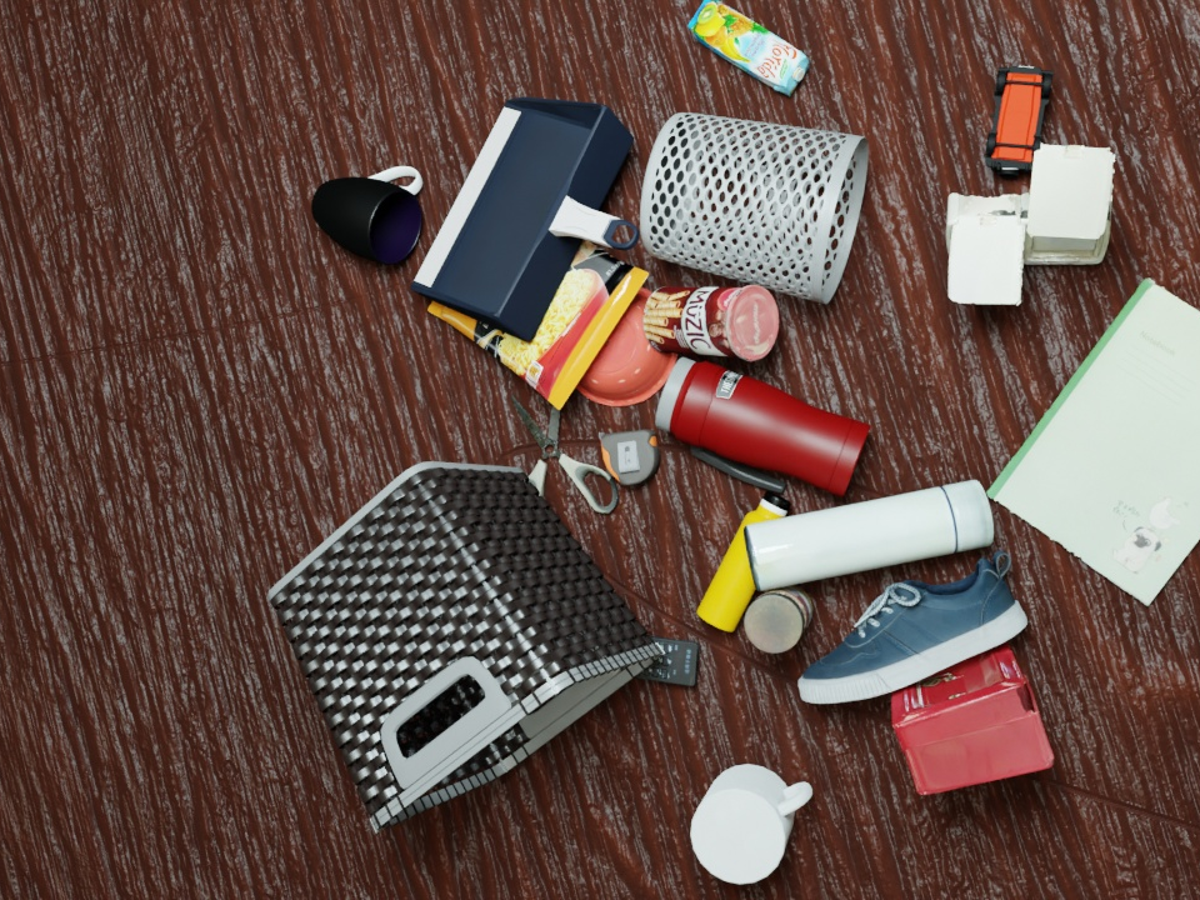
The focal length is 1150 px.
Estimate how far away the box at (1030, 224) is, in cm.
101.4
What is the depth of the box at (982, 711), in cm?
105.6
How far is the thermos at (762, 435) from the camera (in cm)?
114.3
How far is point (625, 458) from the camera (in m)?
1.17
